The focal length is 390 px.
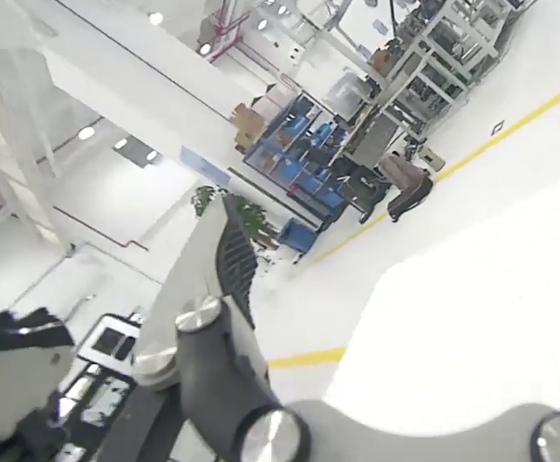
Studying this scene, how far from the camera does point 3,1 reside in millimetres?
4468

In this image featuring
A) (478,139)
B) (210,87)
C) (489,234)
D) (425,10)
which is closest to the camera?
(489,234)

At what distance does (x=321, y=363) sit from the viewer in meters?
3.009

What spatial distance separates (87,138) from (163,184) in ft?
4.150

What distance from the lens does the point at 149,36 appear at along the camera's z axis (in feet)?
16.583

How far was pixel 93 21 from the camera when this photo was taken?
4926 mm

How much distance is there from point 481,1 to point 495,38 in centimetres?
65.6

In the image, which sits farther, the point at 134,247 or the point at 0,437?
the point at 134,247

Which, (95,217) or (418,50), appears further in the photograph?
(95,217)

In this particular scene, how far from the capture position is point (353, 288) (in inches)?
130.97

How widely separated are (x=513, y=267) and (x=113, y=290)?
7.849 metres

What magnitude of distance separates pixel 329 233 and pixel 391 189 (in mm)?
1528

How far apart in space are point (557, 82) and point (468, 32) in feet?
5.569

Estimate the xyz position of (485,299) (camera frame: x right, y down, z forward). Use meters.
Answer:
(0.276, 0.099, 0.494)

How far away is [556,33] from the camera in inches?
92.39

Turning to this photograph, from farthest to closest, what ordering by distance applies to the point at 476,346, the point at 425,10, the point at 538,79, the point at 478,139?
the point at 425,10, the point at 478,139, the point at 538,79, the point at 476,346

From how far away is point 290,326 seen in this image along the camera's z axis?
172.41 inches

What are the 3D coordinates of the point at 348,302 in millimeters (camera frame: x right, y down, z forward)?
(562, 570, 3230)

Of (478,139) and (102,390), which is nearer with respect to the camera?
(102,390)

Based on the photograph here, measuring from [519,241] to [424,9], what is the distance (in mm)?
4081

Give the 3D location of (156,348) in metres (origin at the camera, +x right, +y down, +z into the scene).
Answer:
(-0.022, 0.022, 0.096)

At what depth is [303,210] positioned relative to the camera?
17.797 feet

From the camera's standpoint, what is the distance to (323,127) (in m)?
4.946
